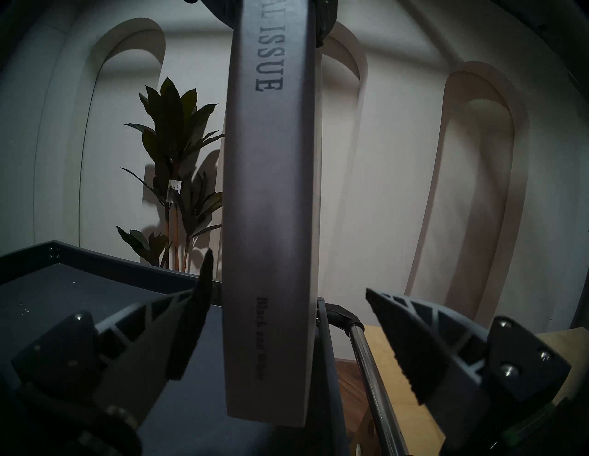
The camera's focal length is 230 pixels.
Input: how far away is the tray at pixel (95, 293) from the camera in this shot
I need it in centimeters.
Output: 38.3 centimeters or so.
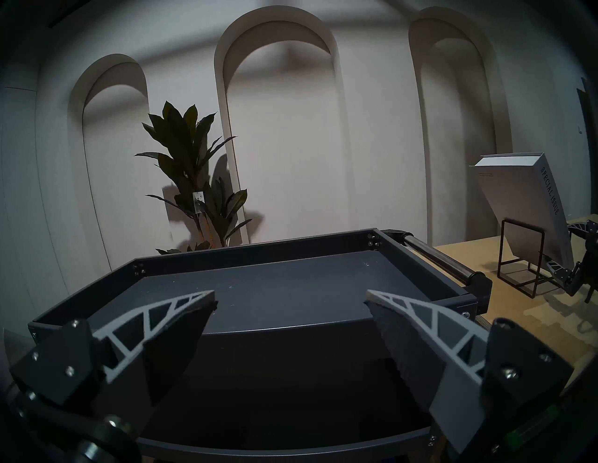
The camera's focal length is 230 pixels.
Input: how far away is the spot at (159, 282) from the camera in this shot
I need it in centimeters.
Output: 55.9 centimeters or so.
